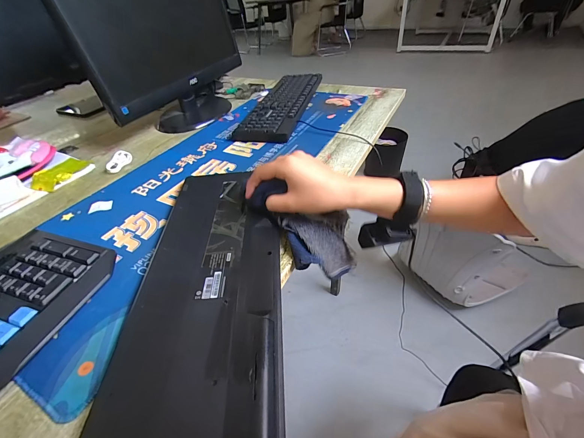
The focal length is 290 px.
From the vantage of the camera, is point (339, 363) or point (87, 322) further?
point (339, 363)

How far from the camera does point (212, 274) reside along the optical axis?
0.315 m

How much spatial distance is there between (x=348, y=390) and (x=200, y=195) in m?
0.781

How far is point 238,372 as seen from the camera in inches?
9.19

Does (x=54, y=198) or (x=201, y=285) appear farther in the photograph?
(x=54, y=198)

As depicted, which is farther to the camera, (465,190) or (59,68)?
(59,68)

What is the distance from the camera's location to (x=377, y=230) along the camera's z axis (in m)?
0.361

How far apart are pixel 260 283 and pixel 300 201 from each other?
10.2 cm

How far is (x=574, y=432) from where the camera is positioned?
0.298 m

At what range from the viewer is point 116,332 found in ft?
0.931

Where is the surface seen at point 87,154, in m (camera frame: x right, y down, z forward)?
(-0.433, -0.136, 0.610)

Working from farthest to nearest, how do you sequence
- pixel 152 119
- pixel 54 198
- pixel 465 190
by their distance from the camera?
1. pixel 152 119
2. pixel 54 198
3. pixel 465 190

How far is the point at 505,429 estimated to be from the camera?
0.337 metres

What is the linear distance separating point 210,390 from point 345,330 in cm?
89.5

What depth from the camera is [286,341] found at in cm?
100.8

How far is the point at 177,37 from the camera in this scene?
2.194 ft

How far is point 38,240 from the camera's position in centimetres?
36.8

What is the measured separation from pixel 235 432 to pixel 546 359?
447 millimetres

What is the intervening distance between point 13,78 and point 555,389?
1223 mm

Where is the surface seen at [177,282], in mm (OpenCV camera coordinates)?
(-124, 69, 313)

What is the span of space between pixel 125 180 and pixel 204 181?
0.159m

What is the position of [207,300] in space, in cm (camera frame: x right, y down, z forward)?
(-8.5, 8.3, 29.1)

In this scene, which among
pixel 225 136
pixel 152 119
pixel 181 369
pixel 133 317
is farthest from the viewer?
pixel 152 119
